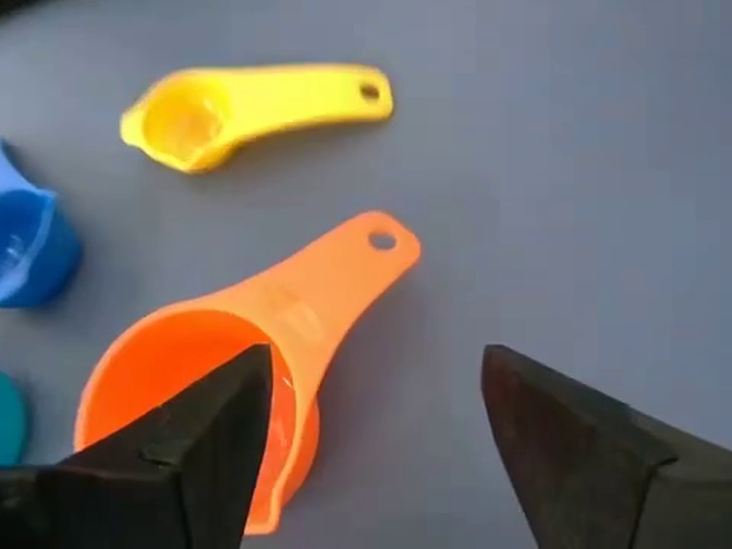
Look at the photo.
The spot at pixel (430, 226) lies at roughly 20.9 centimeters from the camera.
The orange cup @ (177, 362) lies at roughly 16.3 centimeters from the camera.
The spot at pixel (38, 337) lies at roughly 21.5 centimeters from the camera.
The spot at pixel (215, 467) lies at roughly 6.9 centimeters from the camera.
The spot at pixel (629, 324) lies at roughly 18.5 centimeters from the camera.
